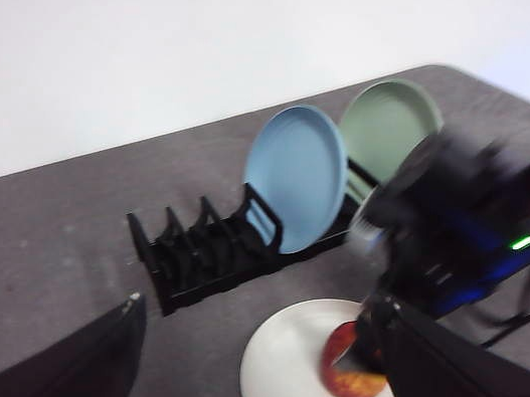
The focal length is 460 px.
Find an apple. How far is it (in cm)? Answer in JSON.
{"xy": [351, 386], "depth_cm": 45.0}
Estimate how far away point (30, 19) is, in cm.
69.3
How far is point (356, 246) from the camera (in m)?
0.392
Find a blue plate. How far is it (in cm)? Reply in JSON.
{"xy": [296, 167], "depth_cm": 63.2}
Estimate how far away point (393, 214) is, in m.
0.347
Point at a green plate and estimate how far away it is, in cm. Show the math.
Pixel: (394, 114)
Edges: (352, 158), (423, 89)
Size in the image = sqrt((423 - 352)^2 + (158 - 89)^2) = 99 px
Physical size ≈ 14.4 cm
Depth = focal length * physical size / size in the image = 460 * 14.4 / 99 = 66.9 cm
